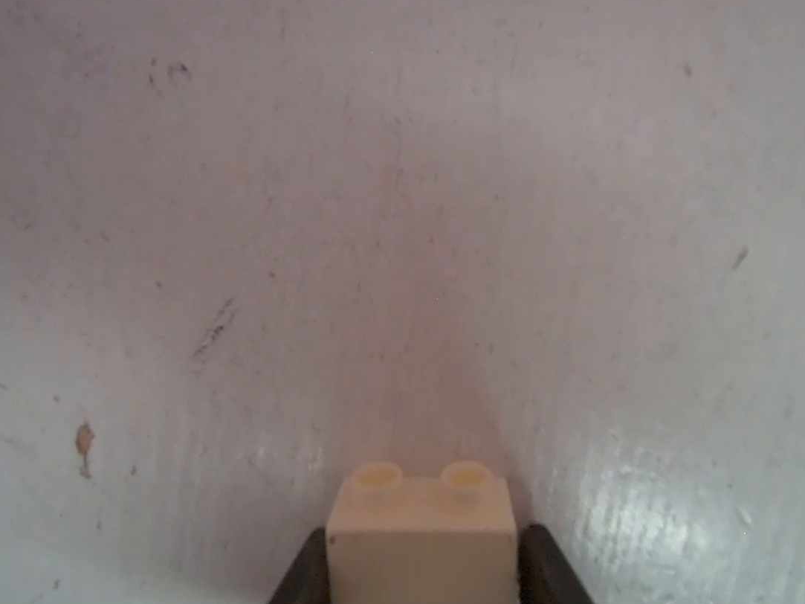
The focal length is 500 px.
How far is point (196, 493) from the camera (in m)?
0.099
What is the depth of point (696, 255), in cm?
8.6
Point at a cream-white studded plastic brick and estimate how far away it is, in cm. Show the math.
Position in the image: (422, 538)
Opposite edges: (331, 596), (516, 596)
Apparent span = 516 - 331 = 185 px
Actual span ≈ 3.0 cm
Distance from the camera = focal length * actual span / apparent span = 500 * 3.0 / 185 = 8.1 cm
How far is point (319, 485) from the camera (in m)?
0.098
